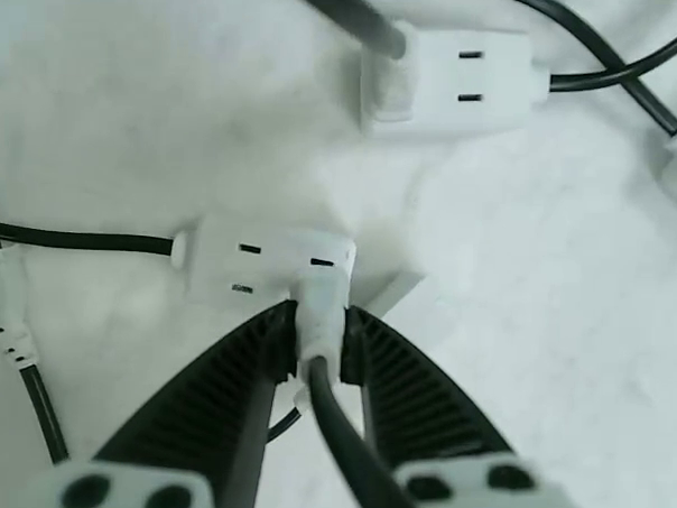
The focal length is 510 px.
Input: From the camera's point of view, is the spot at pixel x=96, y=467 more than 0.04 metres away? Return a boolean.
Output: true
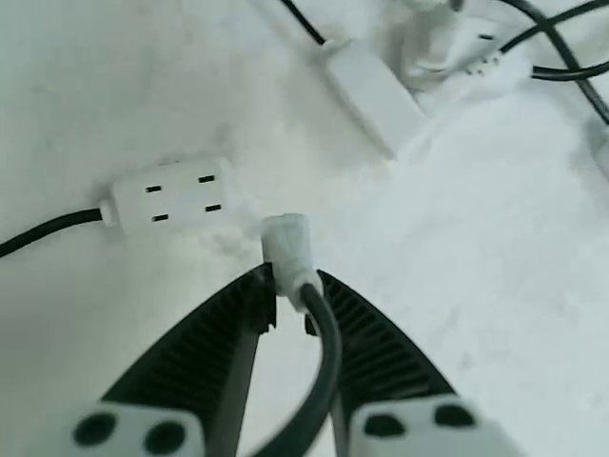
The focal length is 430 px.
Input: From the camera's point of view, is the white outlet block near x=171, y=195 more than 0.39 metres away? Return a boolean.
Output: false
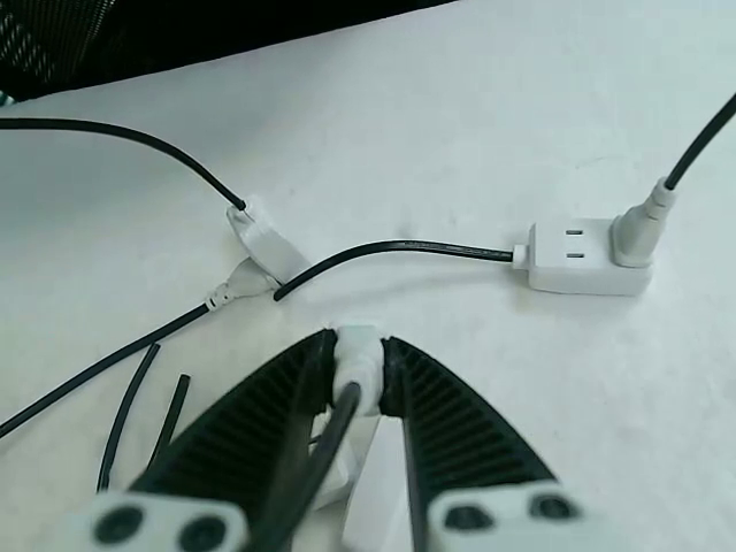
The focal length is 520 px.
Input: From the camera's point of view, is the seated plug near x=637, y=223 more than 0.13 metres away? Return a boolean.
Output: true
